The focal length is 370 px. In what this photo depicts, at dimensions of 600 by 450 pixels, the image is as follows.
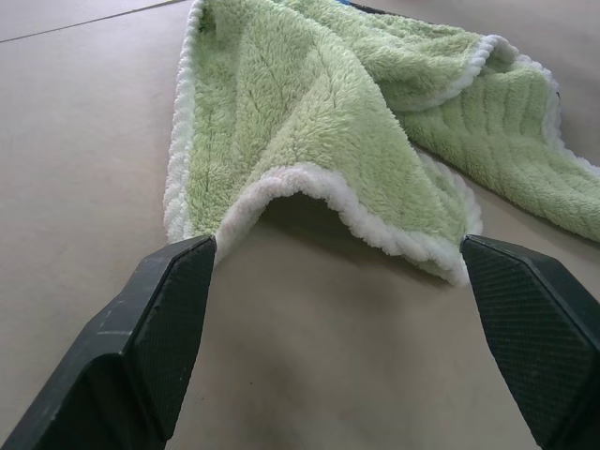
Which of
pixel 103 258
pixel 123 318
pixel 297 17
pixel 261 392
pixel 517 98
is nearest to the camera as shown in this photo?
pixel 123 318

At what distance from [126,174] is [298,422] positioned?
0.12 metres

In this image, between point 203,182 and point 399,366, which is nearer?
point 399,366

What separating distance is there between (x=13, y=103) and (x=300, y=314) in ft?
0.57

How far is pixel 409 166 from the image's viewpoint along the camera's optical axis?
0.435 feet

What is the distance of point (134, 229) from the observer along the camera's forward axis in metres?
0.14

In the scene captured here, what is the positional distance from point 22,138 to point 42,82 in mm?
44

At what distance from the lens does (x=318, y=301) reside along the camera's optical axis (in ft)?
0.42

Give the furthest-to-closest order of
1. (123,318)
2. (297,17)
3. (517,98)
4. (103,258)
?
(517,98), (297,17), (103,258), (123,318)

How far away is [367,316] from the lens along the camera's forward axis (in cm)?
12.8

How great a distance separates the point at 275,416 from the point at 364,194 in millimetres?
72

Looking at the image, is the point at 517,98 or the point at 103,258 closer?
the point at 103,258

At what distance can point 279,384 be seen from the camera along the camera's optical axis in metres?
0.11

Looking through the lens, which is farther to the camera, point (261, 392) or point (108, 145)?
point (108, 145)

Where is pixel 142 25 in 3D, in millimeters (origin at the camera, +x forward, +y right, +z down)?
(236, -102, -129)

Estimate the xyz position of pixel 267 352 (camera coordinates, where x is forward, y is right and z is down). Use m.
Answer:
(0.115, -0.010, 0.040)

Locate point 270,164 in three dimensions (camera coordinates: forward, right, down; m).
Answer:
(0.120, -0.010, -0.020)

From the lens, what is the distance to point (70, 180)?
15.2 cm

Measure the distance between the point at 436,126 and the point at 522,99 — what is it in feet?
0.17

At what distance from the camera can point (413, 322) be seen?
5.05 inches

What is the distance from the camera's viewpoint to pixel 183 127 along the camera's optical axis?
15.4cm

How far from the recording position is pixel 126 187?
152 mm

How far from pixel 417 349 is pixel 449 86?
4.95 inches
